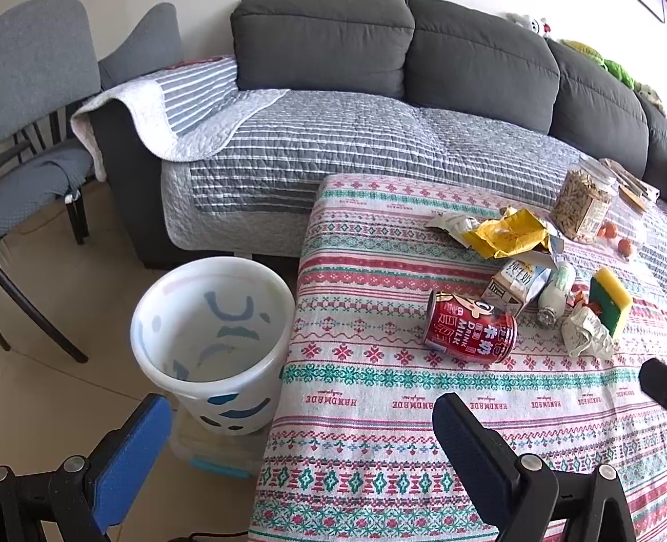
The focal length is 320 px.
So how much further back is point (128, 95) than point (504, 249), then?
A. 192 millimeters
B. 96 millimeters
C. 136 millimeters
C
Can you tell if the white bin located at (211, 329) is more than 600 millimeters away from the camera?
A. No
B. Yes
A
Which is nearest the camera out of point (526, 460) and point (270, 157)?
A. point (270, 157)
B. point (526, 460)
B
